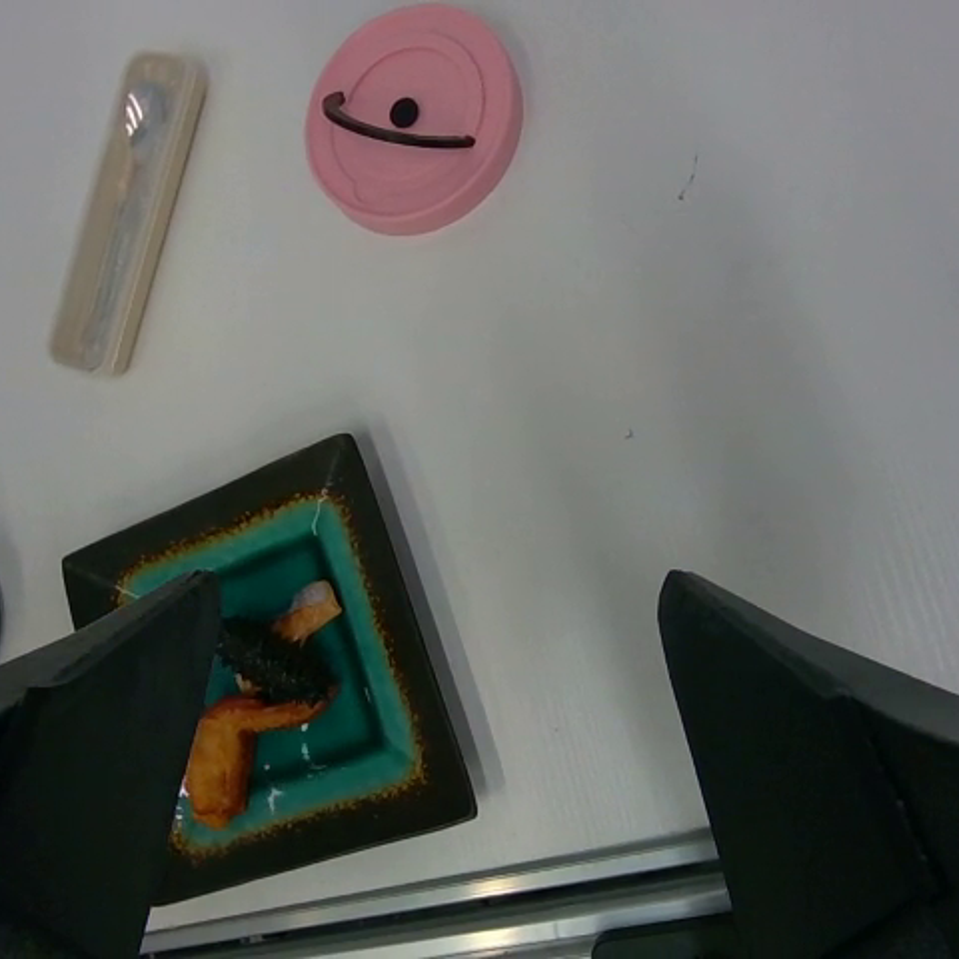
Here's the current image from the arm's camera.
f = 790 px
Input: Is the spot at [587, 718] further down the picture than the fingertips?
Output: yes
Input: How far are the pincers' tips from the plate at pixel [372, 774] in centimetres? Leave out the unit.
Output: 28.6
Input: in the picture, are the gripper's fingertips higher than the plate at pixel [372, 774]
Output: yes
